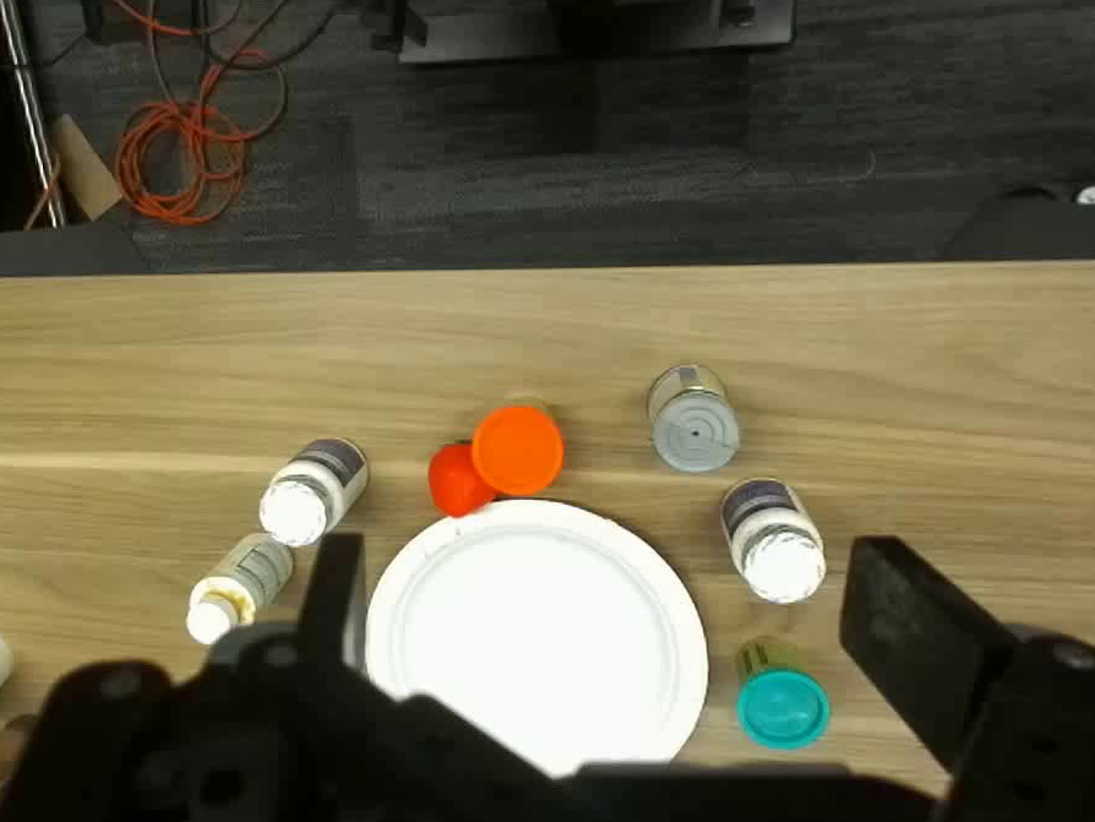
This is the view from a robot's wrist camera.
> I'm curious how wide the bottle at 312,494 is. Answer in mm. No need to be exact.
~46 millimeters
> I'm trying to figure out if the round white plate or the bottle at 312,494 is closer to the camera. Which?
the bottle
